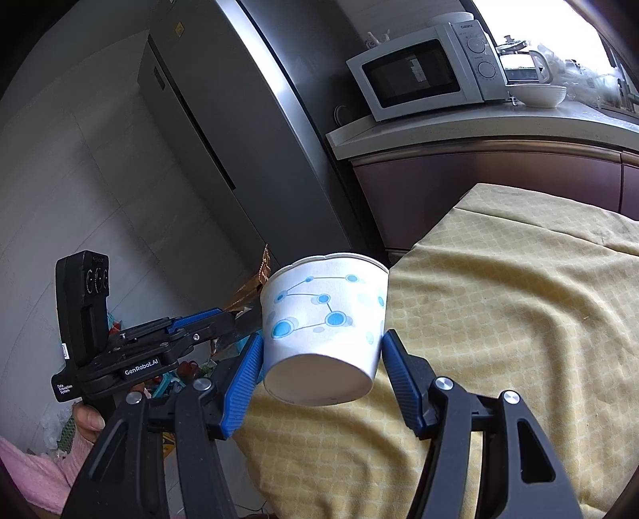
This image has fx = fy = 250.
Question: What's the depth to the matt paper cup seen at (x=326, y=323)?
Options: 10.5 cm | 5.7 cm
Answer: 10.5 cm

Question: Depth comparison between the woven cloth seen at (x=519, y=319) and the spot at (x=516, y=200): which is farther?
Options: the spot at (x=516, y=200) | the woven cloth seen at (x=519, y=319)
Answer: the spot at (x=516, y=200)

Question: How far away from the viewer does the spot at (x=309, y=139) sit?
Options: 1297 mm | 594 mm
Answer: 594 mm

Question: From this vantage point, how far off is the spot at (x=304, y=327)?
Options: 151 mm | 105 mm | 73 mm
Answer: 105 mm

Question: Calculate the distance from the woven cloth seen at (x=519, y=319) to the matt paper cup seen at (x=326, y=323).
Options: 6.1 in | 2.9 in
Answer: 6.1 in

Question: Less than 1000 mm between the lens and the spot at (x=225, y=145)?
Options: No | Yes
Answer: Yes

